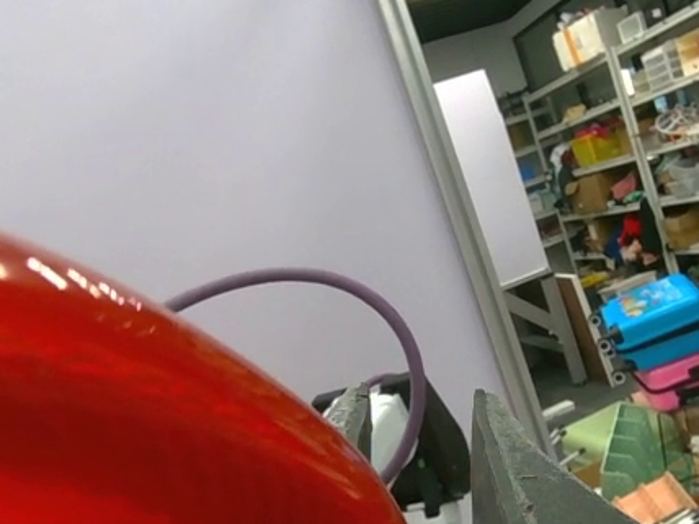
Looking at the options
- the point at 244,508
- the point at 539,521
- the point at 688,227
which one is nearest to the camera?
the point at 244,508

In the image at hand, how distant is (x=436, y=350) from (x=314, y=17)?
40.0cm

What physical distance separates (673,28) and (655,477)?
132.17 inches

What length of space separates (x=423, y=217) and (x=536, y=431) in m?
0.29

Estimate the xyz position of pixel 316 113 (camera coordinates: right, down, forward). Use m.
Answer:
(-0.034, -0.163, 0.809)

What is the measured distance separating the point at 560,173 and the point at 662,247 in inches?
42.05

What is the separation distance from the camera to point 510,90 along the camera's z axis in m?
5.64

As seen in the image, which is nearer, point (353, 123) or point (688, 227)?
point (353, 123)

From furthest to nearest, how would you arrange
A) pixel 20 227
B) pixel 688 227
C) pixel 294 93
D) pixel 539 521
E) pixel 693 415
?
pixel 688 227
pixel 693 415
pixel 294 93
pixel 20 227
pixel 539 521

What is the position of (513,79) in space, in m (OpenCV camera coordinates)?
(1.321, -1.456, 5.651)

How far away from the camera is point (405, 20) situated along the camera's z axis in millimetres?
814

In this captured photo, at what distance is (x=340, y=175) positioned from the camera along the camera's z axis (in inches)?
31.99

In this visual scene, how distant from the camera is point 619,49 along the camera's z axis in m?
4.47

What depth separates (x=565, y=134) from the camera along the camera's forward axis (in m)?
5.56

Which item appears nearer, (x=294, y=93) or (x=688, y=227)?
(x=294, y=93)

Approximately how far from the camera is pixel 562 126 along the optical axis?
18.035 ft

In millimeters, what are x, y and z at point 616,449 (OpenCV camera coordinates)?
(801, 562, 2008)

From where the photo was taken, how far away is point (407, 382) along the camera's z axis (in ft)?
1.77

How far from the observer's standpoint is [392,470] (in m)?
0.49

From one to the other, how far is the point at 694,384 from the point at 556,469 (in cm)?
288.7

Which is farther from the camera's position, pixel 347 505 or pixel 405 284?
pixel 405 284

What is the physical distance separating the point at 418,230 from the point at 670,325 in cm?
216.4

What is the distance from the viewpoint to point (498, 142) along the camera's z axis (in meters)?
3.97
